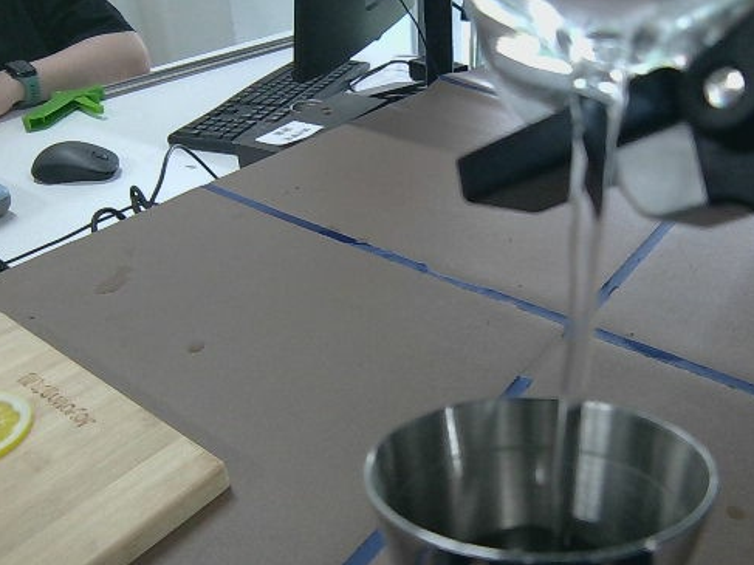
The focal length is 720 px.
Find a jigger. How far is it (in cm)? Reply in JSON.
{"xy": [542, 558], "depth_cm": 8.4}
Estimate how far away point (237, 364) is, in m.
0.471
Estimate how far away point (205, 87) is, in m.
1.263
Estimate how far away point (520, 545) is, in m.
0.124
